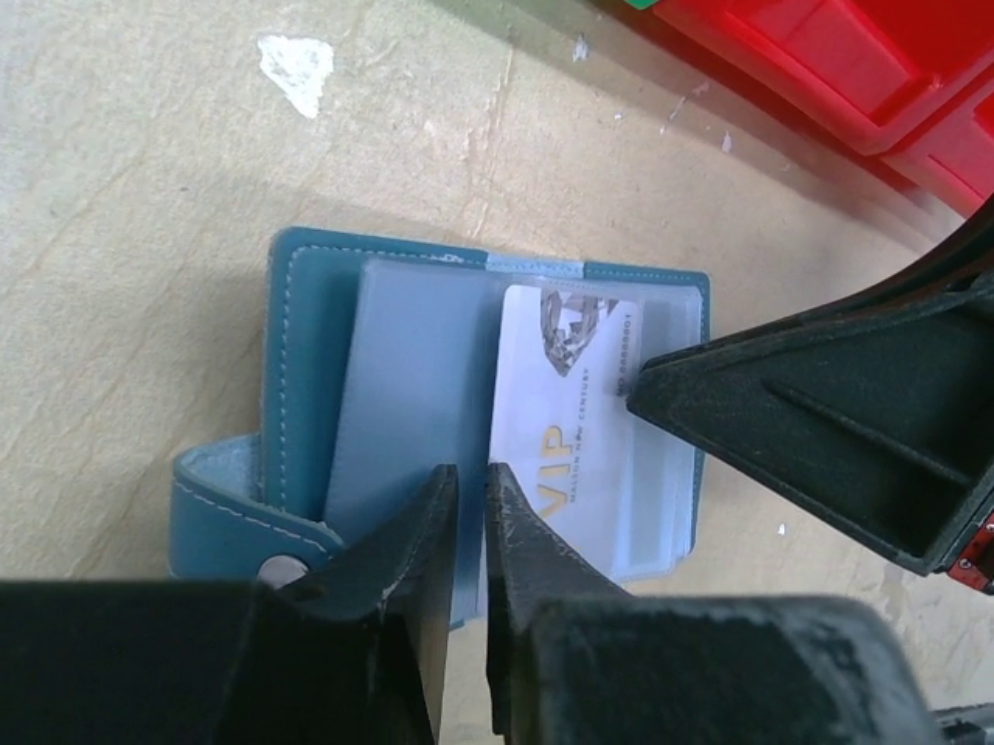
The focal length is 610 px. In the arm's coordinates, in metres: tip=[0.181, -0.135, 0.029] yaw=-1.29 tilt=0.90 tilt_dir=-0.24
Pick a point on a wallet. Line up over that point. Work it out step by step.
Wallet: at (381, 326)
Spot straight below the gripper: (465, 476)
Offset right in the image ~ -0.024 m
Offset up in the image ~ 0.037 m
Image right, in the arm's axes = (cos(yaw), sin(yaw)) = (cos(-1.29), sin(-1.29)) = (0.277, -0.961)
Image up, in the arm's axes = (-sin(yaw), cos(yaw)) = (0.961, 0.277)
Move = offset right * image right + offset up * image up = -0.024 * (0.277, -0.961) + 0.037 * (0.961, 0.277) = (0.029, 0.033) m
Target = tip + move = (0.181, -0.135) + (0.029, 0.033) = (0.210, -0.102) m
Distance to move = sqrt(0.029**2 + 0.033**2) = 0.044 m
Lined up already (within 0.02 m)? 0.044 >= 0.02, so no
